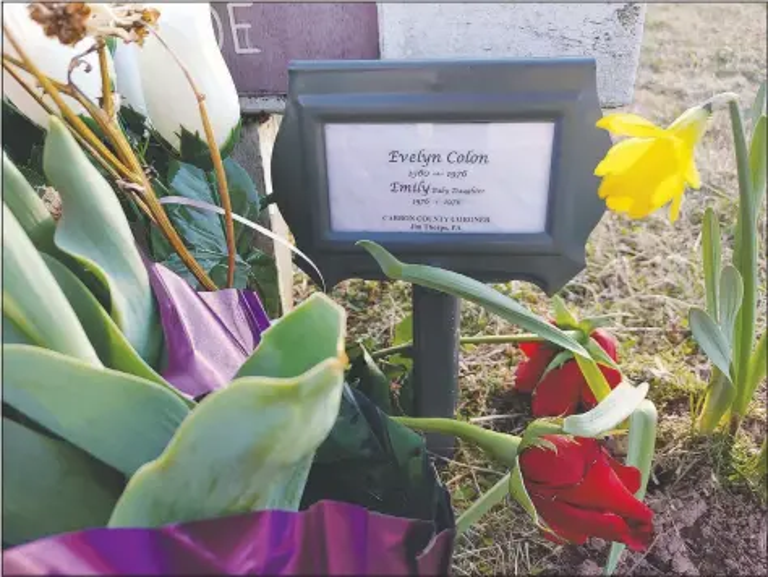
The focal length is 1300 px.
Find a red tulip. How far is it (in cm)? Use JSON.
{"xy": [585, 493], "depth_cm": 53.8}
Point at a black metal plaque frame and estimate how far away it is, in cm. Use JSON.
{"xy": [444, 104], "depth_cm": 58.8}
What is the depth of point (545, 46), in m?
0.741
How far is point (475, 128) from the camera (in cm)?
59.8
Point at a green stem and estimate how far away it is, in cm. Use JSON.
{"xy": [746, 268], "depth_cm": 68.9}
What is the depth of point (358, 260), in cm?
63.9
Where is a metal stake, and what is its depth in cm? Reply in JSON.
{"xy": [436, 360], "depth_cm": 68.4}
